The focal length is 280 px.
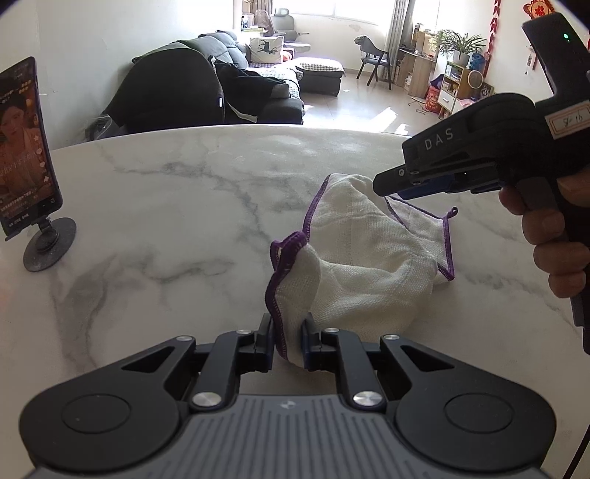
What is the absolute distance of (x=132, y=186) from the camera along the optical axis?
0.957 feet

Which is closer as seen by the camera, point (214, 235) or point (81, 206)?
point (214, 235)

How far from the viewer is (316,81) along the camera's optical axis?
265.8cm

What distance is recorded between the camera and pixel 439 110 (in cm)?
283.6

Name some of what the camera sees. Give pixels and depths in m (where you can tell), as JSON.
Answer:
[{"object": "white towel", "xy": [369, 258], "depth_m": 0.197}, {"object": "round stand", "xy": [50, 250]}, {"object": "marble table", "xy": [166, 228], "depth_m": 0.245}]

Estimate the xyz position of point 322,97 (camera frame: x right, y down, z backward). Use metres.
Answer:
(0.402, -1.794, -2.761)

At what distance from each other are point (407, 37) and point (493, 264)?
16.988ft

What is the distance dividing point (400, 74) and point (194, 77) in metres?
4.251

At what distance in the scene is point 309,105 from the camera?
250.8 cm

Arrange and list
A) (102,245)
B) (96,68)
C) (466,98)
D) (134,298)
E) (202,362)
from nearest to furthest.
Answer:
1. (202,362)
2. (134,298)
3. (102,245)
4. (96,68)
5. (466,98)

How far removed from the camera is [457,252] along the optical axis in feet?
0.794

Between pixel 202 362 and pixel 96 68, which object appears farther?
pixel 96 68

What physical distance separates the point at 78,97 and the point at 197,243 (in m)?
0.947

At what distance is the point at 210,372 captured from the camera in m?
0.071

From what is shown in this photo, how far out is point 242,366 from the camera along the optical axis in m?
0.093

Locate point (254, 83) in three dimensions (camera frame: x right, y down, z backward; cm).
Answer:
(-14.1, -72.4, -100.0)

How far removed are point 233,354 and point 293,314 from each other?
0.168 feet

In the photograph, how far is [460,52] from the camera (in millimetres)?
2016
